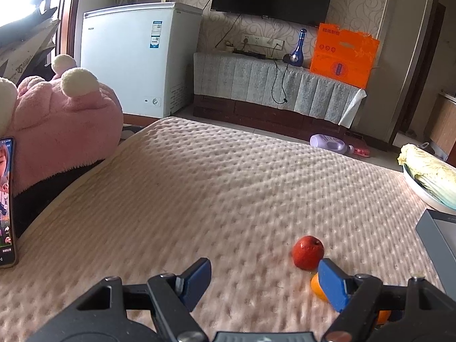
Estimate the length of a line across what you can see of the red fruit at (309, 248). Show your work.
Real size ≈ 3.6 cm
Edge pixels: (299, 267), (316, 238)
Size in the image = √((316 − 299)² + (267 − 238)²) = 34 px
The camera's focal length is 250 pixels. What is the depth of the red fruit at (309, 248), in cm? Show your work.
Distance = focal length × real size ÷ size in the image = 250 × 3.6 ÷ 34 = 26.5 cm
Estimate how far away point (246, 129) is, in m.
1.750
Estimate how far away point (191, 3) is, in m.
1.564
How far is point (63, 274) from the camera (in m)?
0.182
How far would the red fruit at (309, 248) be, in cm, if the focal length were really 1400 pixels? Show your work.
Distance = focal length × real size ÷ size in the image = 1400 × 3.6 ÷ 34 = 148.2 cm
